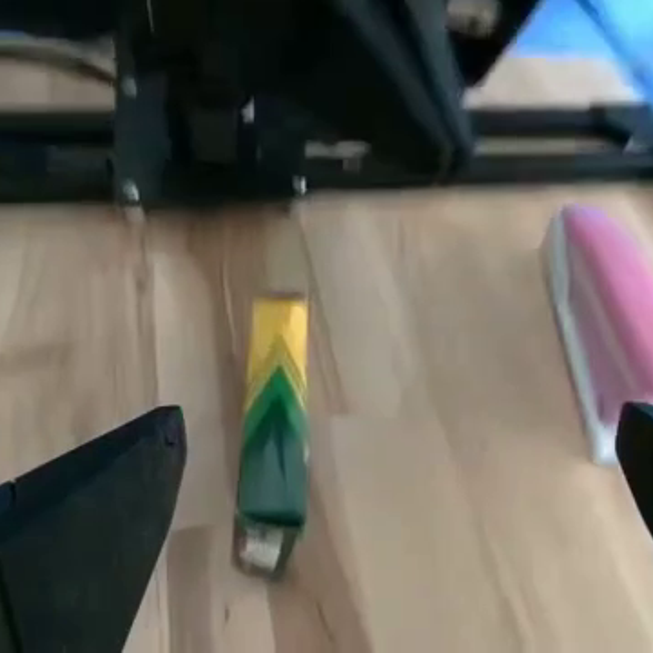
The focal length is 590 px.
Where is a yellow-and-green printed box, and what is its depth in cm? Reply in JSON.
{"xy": [272, 465], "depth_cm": 22.1}
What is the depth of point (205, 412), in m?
0.312
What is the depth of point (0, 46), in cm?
45.5
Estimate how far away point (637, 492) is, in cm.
10.1
